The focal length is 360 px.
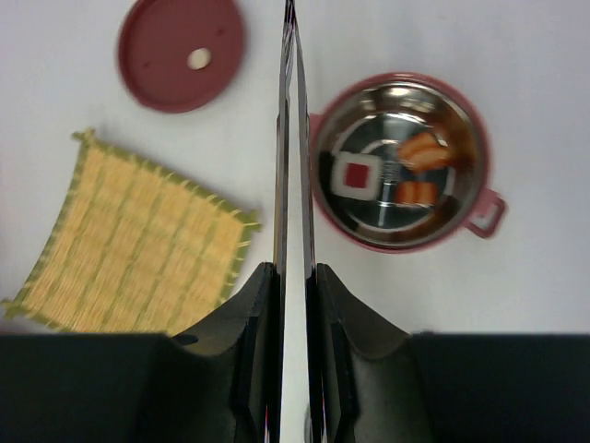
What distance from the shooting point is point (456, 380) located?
0.03 metres

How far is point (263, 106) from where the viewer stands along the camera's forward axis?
0.37m

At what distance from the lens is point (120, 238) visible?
1.263 ft

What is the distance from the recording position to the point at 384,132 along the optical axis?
0.33 metres

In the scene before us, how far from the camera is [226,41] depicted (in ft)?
1.20

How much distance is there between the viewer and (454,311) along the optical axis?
33.7cm

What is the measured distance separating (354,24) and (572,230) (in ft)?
0.92

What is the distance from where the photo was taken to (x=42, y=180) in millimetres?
406

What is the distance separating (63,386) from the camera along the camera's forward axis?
3.2 centimetres

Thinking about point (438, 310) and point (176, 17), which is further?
point (176, 17)

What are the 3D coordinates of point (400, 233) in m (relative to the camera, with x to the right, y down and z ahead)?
(0.092, 0.007, 0.326)

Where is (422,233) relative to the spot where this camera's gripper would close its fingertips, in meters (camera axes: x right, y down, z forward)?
(0.106, -0.013, 0.153)

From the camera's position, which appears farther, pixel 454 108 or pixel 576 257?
pixel 576 257

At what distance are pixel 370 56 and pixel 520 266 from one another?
24.3 centimetres

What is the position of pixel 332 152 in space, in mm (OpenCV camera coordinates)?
(30, -65, 325)

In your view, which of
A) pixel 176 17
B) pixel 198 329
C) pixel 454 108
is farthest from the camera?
pixel 176 17

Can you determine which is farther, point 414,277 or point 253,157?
point 253,157

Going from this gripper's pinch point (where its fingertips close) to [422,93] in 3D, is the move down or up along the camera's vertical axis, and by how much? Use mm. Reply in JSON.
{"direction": "up", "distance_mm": 125}

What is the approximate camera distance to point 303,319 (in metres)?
0.36

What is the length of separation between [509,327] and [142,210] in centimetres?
37.9

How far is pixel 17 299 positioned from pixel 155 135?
0.753 ft

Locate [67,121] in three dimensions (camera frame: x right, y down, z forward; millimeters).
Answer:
(-260, -117, 402)

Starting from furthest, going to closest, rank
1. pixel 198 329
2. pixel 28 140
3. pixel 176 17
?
pixel 28 140 → pixel 176 17 → pixel 198 329

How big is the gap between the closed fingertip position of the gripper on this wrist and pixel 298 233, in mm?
208

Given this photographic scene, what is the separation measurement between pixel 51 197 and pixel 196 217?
18.1 cm

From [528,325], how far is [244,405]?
0.34 m

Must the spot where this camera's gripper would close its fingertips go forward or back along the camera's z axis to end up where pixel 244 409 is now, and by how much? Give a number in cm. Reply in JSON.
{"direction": "back", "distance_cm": 8.1}
